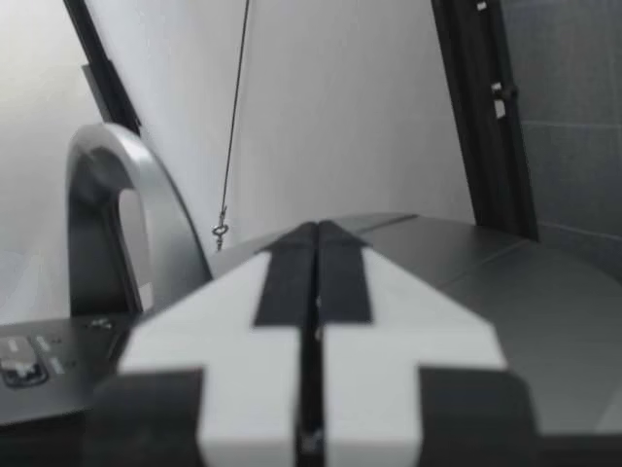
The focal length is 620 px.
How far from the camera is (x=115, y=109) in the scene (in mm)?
714

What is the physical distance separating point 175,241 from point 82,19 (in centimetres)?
63.4

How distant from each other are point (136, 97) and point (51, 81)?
0.150m

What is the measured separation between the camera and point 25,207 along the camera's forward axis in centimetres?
82.1

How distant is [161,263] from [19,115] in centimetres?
74.2

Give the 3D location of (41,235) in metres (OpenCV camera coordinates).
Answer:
(-0.360, -0.009, 0.834)

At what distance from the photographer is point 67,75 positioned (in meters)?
0.776

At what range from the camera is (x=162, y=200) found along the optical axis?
0.474 ft

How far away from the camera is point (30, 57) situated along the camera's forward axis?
2.511 ft

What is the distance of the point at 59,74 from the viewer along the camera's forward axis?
2.541 ft

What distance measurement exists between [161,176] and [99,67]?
615mm

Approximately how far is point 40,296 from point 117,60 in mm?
353

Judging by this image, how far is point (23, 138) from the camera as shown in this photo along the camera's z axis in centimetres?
79.5

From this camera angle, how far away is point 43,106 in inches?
30.90

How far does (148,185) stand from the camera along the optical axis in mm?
145

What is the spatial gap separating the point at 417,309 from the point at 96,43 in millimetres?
708

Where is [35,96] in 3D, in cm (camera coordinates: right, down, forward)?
(-34.4, -18.4, 78.0)

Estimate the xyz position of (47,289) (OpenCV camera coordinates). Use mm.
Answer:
(-359, 64, 852)
